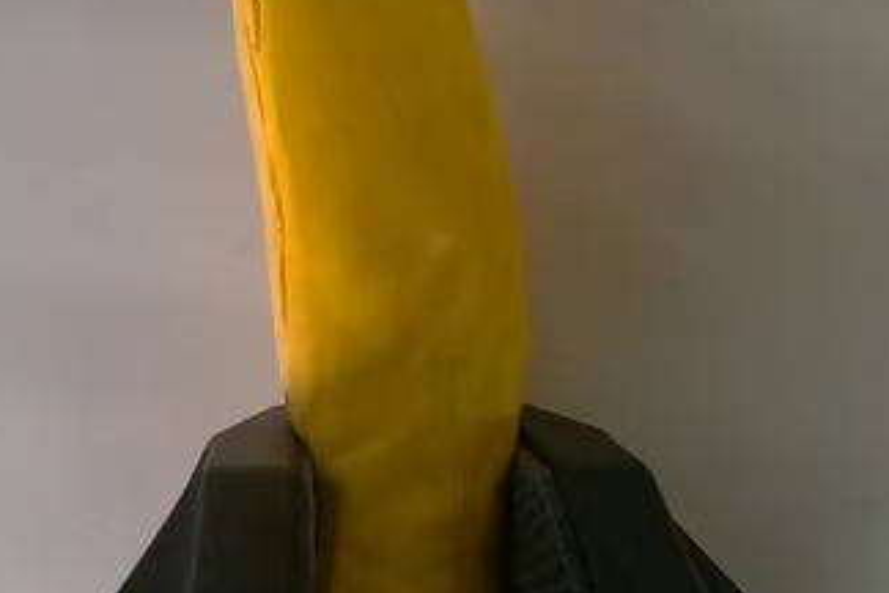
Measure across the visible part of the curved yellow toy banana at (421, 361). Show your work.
True size ≈ 1.8 cm
Opposite edges: (280, 374), (524, 352)
Size in pixels = sqrt((524 - 280)^2 + (374 - 352)^2) = 245 px
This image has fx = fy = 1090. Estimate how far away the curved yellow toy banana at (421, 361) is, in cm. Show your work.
Distance from the camera = focal length * true size / size in pixels = 1090 * 1.8 / 245 = 8.0 cm
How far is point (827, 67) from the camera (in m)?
0.095
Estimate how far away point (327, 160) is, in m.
0.078
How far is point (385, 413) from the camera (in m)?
0.079
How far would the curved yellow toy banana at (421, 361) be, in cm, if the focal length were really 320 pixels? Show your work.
Distance from the camera = focal length * true size / size in pixels = 320 * 1.8 / 245 = 2.4 cm
